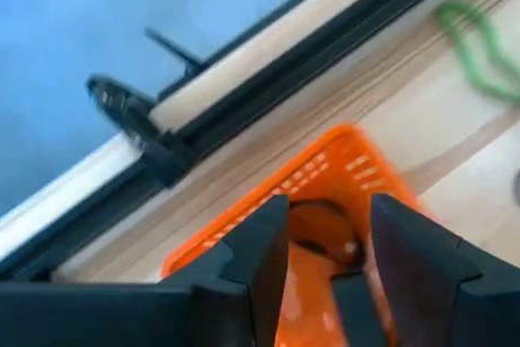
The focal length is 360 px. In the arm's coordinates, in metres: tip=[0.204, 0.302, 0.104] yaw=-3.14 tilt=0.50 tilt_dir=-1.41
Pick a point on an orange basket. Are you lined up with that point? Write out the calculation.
Orange basket: pixel (339, 171)
Going straight down, the gripper lands at: (333, 206)
Offset right in the picture ≈ 0.003 m
Offset up in the picture ≈ 0.020 m
Picture right, in the arm's axes = (cos(yaw), sin(yaw)) = (cos(-3.14), sin(-3.14)) = (-1.000, -0.002)
Picture up, in the arm's axes = (-sin(yaw), cos(yaw)) = (0.002, -1.000)
Move = offset right · picture right + offset up · picture up = 0.003 · (-1.000, -0.002) + 0.020 · (0.002, -1.000) = (-0.003, -0.020) m
New position = tip + move = (0.204, 0.302) + (-0.003, -0.020) = (0.201, 0.282) m
Length of the move = √((-0.003)² + (-0.020)²) = 0.02022 m
Lined up (within 0.02 m)? 0.02022 ≥ 0.02, so no
